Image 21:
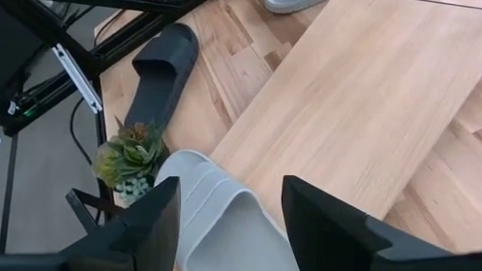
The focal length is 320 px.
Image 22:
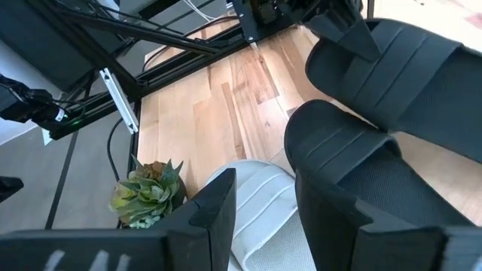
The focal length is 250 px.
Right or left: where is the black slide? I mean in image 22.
right
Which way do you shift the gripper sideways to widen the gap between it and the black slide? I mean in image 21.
right
